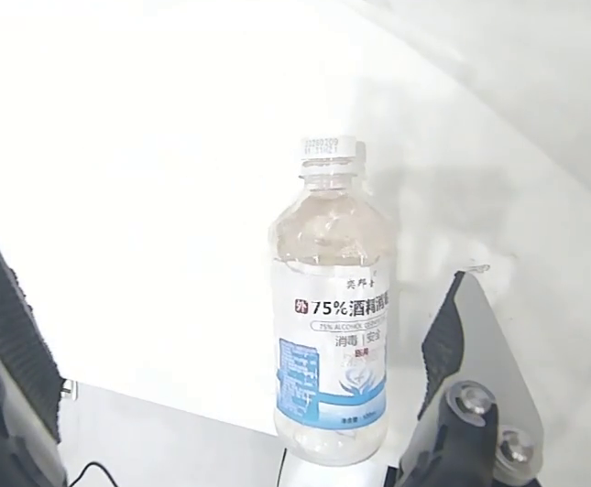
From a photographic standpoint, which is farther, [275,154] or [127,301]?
[127,301]

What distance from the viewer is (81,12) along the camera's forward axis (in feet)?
0.891

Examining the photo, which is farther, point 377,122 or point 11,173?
point 11,173

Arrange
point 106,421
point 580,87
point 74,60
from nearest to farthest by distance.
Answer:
point 580,87 < point 74,60 < point 106,421

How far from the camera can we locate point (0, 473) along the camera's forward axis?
0.059 m

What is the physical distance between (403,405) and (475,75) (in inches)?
8.04

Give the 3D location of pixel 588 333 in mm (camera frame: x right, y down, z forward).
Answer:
(168, 52, 270)

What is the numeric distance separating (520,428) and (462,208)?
0.626ft

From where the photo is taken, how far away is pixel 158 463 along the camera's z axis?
1081 millimetres

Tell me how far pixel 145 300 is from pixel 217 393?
0.284 ft

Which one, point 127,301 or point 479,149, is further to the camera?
point 127,301

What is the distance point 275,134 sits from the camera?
0.892 ft

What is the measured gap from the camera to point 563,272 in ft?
0.874

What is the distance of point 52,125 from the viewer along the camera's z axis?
0.290 metres

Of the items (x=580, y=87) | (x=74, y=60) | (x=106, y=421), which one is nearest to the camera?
(x=580, y=87)

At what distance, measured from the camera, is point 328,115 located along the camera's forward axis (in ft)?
0.873

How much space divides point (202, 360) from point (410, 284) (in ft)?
0.503

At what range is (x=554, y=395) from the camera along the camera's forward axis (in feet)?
0.921

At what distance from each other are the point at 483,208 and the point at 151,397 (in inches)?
10.46

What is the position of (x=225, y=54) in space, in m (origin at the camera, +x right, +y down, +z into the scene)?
(-0.042, -0.116, 0.266)

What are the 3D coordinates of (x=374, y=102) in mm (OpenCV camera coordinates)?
(45, -80, 261)

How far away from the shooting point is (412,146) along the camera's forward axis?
26.4 centimetres

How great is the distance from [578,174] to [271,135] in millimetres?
170
